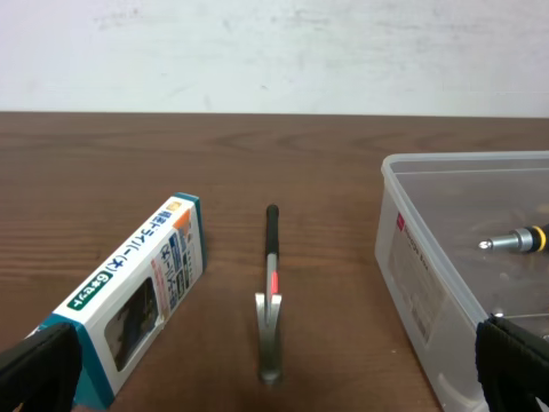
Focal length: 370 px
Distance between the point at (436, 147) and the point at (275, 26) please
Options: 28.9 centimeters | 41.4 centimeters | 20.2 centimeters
28.9 centimeters
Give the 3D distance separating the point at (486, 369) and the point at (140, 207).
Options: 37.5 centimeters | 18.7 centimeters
37.5 centimeters
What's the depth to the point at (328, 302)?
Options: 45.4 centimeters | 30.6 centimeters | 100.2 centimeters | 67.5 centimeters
30.6 centimeters
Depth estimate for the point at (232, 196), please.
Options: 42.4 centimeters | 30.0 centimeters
42.4 centimeters
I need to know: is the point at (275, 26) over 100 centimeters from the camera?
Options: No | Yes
No
